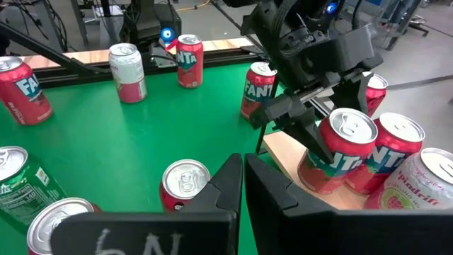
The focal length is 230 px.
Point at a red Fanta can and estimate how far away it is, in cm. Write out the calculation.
Position in the image: (189, 45)
Opposite edges: (190, 35), (190, 88)
Size in pixels = 88 - 35 = 53 px
Physical size ≈ 12.7 cm
Depth = focal length · physical size / size in pixels = 230 · 12.7 / 53 = 55.1 cm
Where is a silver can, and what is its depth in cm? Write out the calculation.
Position in the image: (124, 57)
Opposite edges: (122, 43), (133, 102)
Size in pixels = √((133 - 122)² + (102 - 43)²) = 60 px
Physical size ≈ 12.6 cm
Depth = focal length · physical size / size in pixels = 230 · 12.6 / 60 = 48.3 cm
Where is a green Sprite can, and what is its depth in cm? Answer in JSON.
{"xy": [30, 190], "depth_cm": 26.2}
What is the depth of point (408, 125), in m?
0.303
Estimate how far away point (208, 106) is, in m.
0.556
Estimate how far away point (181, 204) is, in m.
0.247
